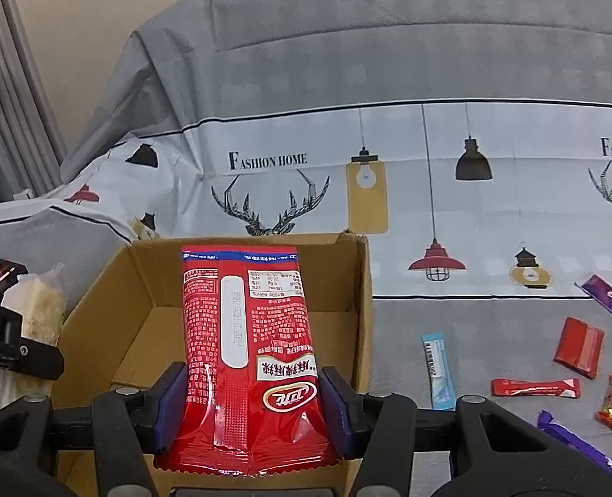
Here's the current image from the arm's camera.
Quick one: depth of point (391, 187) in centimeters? I'd estimate 62.4 centimeters.
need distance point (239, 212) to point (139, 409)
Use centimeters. About 59.6 centimeters, straight-line.
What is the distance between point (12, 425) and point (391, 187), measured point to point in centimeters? About 60.2 centimeters apart.
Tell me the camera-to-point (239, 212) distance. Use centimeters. I'd estimate 67.6 centimeters.
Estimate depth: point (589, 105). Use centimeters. Roughly 53.8 centimeters from the viewpoint.
